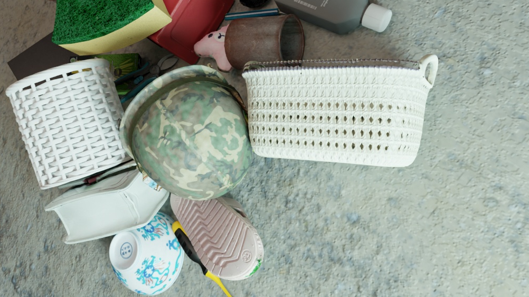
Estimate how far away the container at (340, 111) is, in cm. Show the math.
Edge pixels: (241, 75), (438, 67)
True size ≈ 26.8 cm
Size in the image = √((438 - 241)² + (75 - 67)²) = 197 px
Focal length ≈ 480 px
Distance from the camera = focal length · true size / size in the image = 480 · 26.8 / 197 = 65.3 cm
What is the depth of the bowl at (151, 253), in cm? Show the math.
Edge pixels: (116, 275), (178, 242)
True size ≈ 12.2 cm
Size in the image = √((178 - 116)² + (275 - 242)²) = 70 px
Distance from the camera = focal length · true size / size in the image = 480 · 12.2 / 70 = 83.7 cm
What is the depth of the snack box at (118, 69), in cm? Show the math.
Edge pixels: (69, 61), (142, 61)
True size ≈ 14.9 cm
Size in the image = 142 - 69 = 73 px
Distance from the camera = focal length · true size / size in the image = 480 · 14.9 / 73 = 98.0 cm
